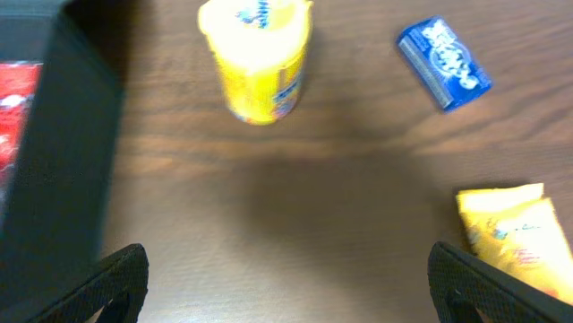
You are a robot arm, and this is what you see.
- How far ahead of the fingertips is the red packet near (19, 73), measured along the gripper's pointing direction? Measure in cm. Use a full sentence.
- The remaining forward travel before the fingers are even with the red packet near (19, 73) is 12.1 cm.
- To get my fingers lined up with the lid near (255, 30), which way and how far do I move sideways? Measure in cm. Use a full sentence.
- The left/right gap between the gripper fingers and the lid near (255, 30) measures 1.5 cm to the left.
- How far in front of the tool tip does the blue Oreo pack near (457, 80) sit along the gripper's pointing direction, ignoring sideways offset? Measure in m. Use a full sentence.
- In the pointing direction, the distance still to close between the jaws and the blue Oreo pack near (457, 80) is 0.161 m.
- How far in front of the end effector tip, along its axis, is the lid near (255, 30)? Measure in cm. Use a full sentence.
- The lid near (255, 30) lies ahead of the gripper tips, along the gripper axis, by 9.1 cm.
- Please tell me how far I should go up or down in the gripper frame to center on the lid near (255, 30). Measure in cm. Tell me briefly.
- The gripper should go 7.0 cm up.
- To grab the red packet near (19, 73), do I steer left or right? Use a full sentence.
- Aligning the TCP with the red packet near (19, 73) requires a shift to the left.
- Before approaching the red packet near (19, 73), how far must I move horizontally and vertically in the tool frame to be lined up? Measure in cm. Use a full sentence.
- The gripper should go 17.3 cm to the left and 4.5 cm up.
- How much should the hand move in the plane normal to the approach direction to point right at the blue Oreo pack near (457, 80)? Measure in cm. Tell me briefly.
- It's 13.5 cm to the right and 3.4 cm up.
